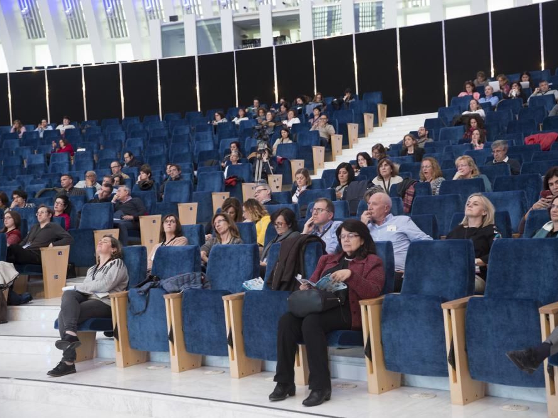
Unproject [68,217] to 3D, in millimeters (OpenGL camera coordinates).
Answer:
(-1809, -75, -6376)

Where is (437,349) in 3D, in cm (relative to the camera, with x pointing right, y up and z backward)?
(67, -59, -312)

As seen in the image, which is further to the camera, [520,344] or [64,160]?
[64,160]

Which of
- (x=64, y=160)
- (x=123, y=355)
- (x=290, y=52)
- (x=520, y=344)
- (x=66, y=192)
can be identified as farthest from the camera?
(x=290, y=52)

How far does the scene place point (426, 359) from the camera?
10.3ft

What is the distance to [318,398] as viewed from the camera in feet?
10.4

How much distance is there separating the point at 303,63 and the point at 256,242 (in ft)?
27.7

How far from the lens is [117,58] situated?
602 inches

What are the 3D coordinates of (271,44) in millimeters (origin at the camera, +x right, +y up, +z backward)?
(-139, 3028, -13665)

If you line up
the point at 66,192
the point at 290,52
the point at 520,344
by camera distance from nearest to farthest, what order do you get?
the point at 520,344, the point at 66,192, the point at 290,52

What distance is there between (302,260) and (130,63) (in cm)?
1111

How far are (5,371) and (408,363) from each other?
2.53 metres

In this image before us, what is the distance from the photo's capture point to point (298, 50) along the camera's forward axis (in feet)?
42.6

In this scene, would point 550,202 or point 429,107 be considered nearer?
point 550,202

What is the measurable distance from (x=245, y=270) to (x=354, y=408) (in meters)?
1.13

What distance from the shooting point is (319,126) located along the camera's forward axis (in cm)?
937

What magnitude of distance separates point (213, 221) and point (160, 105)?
381 inches

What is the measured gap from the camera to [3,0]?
14.9 m

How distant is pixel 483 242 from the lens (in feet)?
12.1

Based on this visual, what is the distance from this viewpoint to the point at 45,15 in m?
14.8

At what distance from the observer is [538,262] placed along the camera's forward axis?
302 cm

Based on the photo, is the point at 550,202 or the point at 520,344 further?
the point at 550,202

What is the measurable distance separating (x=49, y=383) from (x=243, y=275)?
47.1 inches
